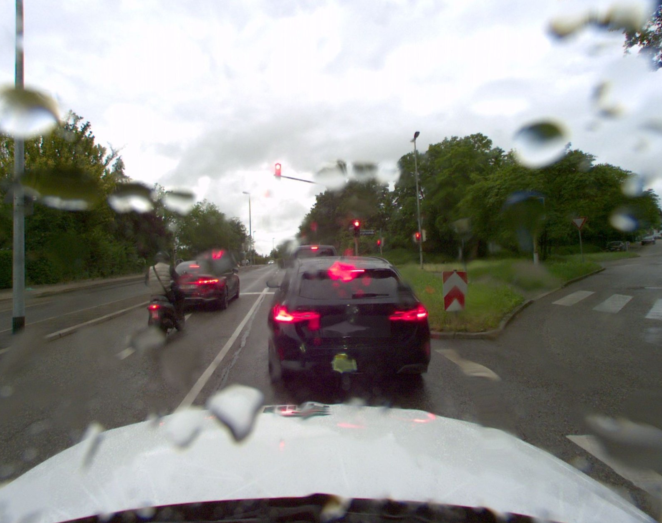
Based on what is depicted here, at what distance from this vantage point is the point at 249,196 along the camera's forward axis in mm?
55013

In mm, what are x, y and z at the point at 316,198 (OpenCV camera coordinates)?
(-3003, -11263, 73287)

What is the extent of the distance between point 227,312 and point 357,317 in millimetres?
7205

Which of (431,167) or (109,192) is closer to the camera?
(109,192)

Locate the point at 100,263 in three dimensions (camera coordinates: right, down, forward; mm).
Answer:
(-17718, 148, 29348)

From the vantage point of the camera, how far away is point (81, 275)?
2680 centimetres

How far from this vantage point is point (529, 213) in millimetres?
16512

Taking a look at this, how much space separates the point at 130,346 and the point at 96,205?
24.4 m

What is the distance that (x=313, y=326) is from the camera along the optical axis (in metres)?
4.27

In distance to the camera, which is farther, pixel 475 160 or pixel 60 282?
pixel 475 160

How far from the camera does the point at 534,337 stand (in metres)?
7.25

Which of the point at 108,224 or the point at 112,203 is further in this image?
the point at 108,224

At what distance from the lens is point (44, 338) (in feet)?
23.2

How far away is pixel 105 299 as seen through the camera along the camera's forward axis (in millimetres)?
14696

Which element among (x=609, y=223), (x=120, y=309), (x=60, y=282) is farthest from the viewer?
(x=609, y=223)

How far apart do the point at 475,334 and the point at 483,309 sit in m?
1.05

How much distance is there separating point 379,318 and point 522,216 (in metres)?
14.2

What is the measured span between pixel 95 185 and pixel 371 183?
40982 mm

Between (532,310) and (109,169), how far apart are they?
3024 centimetres

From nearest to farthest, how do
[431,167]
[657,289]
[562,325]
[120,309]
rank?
[562,325], [120,309], [657,289], [431,167]

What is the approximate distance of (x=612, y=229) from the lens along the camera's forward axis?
70.0 m

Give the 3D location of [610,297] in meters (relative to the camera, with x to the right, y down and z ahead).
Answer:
(7.62, 0.96, 12.06)

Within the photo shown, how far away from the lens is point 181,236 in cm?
7105
